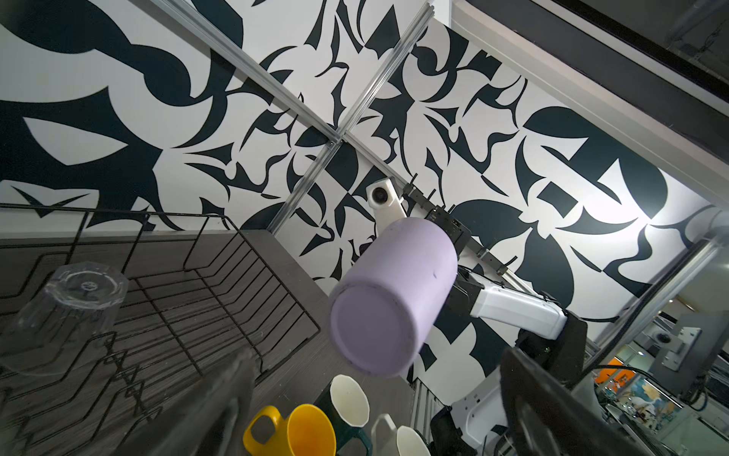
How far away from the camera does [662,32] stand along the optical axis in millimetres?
1571

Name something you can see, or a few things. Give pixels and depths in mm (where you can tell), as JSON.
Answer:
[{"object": "rack", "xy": [220, 284], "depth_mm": 588}, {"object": "clear glass", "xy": [67, 312]}]

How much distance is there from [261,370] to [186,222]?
421 millimetres

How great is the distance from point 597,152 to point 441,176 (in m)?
0.445

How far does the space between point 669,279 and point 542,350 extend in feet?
1.764

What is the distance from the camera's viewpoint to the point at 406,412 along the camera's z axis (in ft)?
2.236

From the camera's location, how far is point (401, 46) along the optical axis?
2.912 ft

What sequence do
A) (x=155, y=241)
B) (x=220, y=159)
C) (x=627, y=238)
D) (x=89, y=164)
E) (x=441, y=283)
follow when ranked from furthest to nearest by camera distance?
(x=627, y=238)
(x=220, y=159)
(x=155, y=241)
(x=89, y=164)
(x=441, y=283)

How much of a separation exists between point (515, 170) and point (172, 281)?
3.070 feet

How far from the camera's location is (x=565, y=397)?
6.8 centimetres

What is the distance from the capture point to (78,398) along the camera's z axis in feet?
0.981

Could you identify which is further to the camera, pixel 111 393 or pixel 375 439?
pixel 375 439

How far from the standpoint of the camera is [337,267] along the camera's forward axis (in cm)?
94.7

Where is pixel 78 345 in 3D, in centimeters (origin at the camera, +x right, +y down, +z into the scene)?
(-32.7, 13.2, 28.1)

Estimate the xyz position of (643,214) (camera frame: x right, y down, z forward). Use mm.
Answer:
(758, -9, 713)

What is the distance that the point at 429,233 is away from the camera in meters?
0.214

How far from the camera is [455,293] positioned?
15.33 inches

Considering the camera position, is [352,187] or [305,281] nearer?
[305,281]
